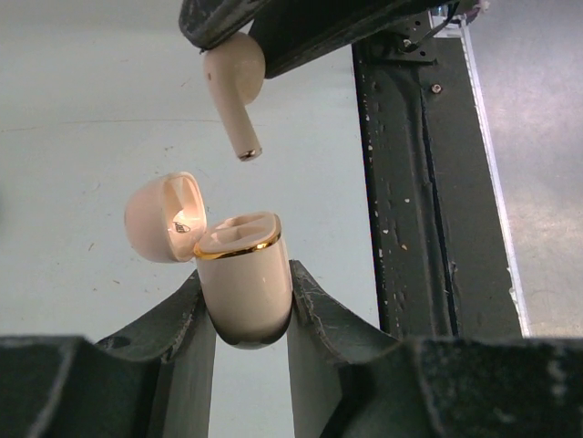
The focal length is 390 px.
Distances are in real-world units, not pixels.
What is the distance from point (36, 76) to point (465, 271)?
435mm

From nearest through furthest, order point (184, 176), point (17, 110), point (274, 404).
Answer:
1. point (184, 176)
2. point (274, 404)
3. point (17, 110)

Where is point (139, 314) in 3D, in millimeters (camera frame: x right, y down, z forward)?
(-122, 76, 305)

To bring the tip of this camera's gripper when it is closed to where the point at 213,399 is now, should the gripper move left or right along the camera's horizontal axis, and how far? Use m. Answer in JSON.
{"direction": "left", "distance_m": 0.046}

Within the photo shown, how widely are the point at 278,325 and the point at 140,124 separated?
1.028ft

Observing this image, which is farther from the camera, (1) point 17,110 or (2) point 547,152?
(2) point 547,152

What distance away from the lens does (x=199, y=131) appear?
14.27 inches

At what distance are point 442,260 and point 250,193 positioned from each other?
0.593 ft

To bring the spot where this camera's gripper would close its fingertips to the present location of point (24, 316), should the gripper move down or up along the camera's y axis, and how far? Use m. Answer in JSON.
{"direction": "down", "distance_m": 0.057}

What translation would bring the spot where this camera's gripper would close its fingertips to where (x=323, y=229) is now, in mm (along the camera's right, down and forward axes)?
(42, -10, 205)

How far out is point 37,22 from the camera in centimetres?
36.9

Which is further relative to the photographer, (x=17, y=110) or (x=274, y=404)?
(x=17, y=110)

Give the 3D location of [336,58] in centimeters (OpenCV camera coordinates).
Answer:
(4.6, -16.7, 41.4)

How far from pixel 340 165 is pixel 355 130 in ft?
0.14

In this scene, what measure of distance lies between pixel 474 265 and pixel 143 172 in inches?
12.08

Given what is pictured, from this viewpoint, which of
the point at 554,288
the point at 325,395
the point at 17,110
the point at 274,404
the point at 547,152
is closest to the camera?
the point at 325,395

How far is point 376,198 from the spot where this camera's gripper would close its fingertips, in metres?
0.24

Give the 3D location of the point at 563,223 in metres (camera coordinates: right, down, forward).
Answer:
(0.258, 0.004, 0.393)

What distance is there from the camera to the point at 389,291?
344 mm

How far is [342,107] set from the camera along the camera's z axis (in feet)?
1.30

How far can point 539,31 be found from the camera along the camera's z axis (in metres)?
0.47

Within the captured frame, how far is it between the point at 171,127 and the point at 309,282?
287 millimetres

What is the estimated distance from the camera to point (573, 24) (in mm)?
481

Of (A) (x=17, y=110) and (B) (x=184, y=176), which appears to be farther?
(A) (x=17, y=110)

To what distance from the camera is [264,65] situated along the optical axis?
96 millimetres

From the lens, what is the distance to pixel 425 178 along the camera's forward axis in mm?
384

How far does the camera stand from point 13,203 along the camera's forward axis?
0.31 metres
